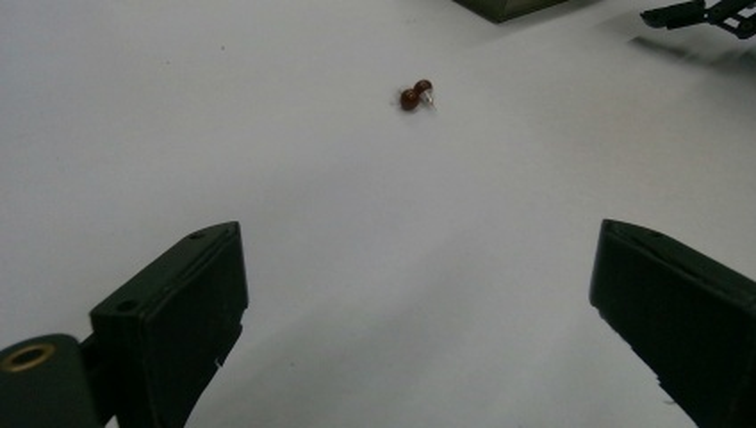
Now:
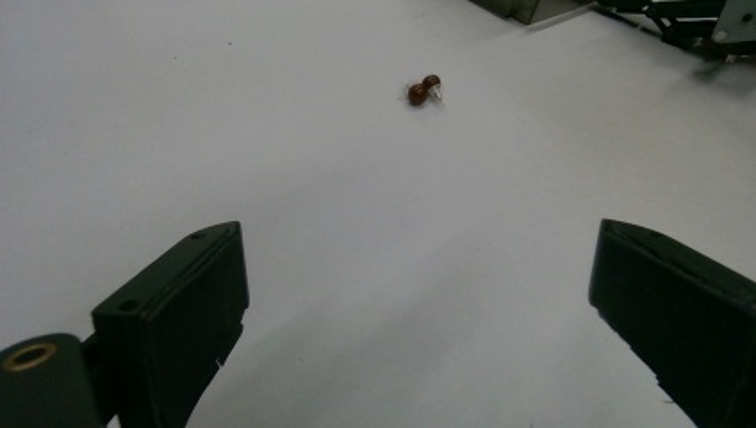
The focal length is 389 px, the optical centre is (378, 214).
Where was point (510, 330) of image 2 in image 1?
[502, 332]
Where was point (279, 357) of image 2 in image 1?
[272, 362]
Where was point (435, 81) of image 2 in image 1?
[427, 86]
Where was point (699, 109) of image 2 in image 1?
[687, 112]
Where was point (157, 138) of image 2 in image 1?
[151, 144]
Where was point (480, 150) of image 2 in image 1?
[472, 154]
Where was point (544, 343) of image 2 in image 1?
[535, 344]
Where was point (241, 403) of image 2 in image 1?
[235, 408]
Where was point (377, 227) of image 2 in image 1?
[369, 231]
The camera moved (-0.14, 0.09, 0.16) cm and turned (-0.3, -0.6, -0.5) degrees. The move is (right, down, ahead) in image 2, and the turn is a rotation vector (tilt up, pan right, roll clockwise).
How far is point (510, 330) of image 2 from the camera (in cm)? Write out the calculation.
Same point in image 1: (502, 332)
Lens distortion: small
Corrected for the turn = (502, 332) rotated by (0.3, 0.6, 0.5) degrees = (505, 331)
Parallax in x = 505 - 510 = -5 px, too small to triangulate
Depth ~ 13.6 cm
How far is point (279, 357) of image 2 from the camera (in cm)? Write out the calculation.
Same point in image 1: (272, 362)
Lens distortion: small
Corrected for the turn = (272, 362) rotated by (0.3, 0.6, 0.5) degrees = (275, 358)
Parallax in x = 275 - 279 = -4 px, too small to triangulate
Depth ~ 12.1 cm
